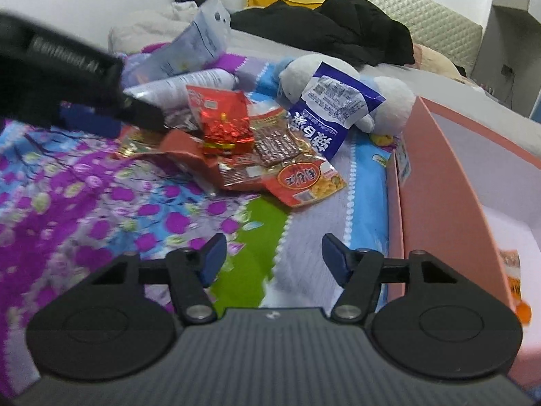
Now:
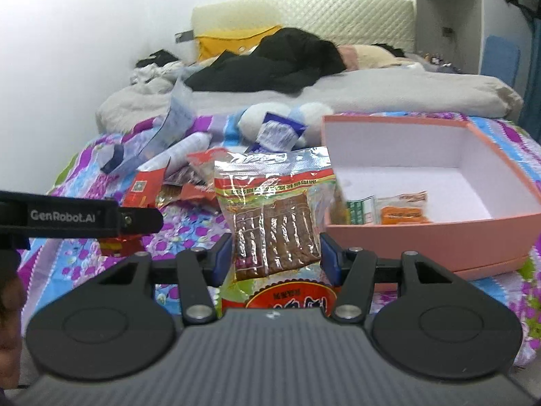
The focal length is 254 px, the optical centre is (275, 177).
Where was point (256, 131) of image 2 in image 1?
[303, 85]
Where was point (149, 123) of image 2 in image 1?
[162, 47]
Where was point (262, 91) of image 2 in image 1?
[315, 52]
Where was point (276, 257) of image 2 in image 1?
moved
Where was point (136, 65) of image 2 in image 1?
[175, 0]
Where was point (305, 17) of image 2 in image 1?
hidden
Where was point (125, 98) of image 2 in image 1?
[147, 18]
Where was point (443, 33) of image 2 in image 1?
[503, 70]
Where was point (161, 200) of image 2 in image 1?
[132, 147]
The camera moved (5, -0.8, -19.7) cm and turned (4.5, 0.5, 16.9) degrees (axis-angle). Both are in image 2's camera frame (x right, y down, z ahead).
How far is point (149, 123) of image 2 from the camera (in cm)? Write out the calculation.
Same point in image 1: (162, 47)
Lens distortion: too large to triangulate
Depth ≈ 73.2 cm
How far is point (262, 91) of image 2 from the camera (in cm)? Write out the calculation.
Same point in image 1: (315, 52)
Lens distortion: too large to triangulate
Depth ≈ 85.8 cm
